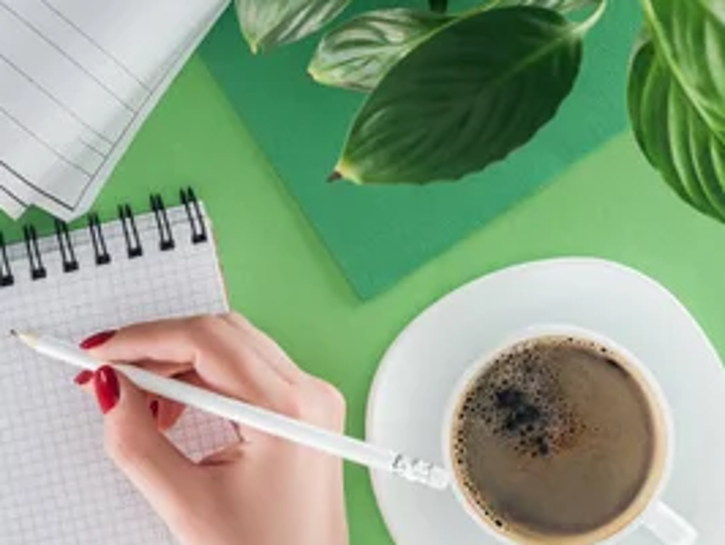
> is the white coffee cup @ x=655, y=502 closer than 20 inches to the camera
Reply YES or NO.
NO
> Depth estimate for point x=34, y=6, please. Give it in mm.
It's 754 millimeters away.
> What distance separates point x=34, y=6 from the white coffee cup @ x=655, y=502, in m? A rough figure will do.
0.30 meters or so.
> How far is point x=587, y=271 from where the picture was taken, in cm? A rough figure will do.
Close to 80 centimeters.
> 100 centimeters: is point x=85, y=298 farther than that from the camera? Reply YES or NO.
NO
